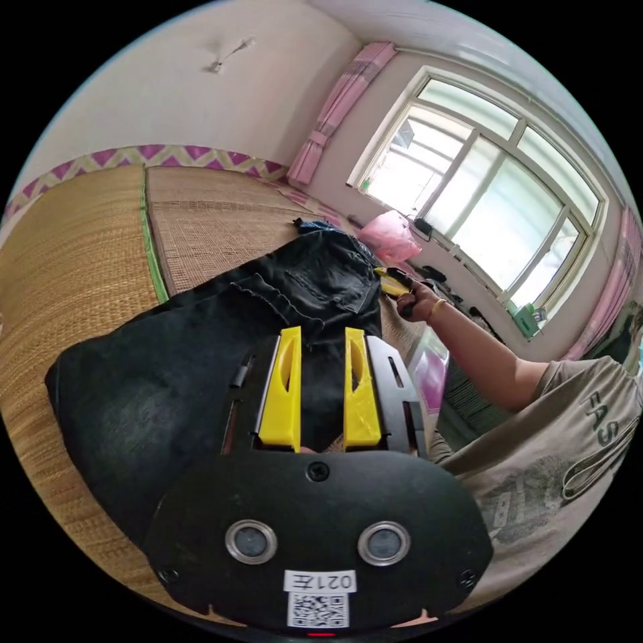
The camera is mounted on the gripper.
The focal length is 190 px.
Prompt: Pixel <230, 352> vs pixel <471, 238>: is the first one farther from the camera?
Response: no

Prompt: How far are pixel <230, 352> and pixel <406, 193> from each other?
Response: The distance is about 2.35 m.

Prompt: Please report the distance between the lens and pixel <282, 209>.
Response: The camera is 1.07 m from pixel <282, 209>.

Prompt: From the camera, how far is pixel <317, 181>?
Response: About 2.02 m from the camera.

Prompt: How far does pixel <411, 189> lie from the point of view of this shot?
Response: 1.64 m from the camera.

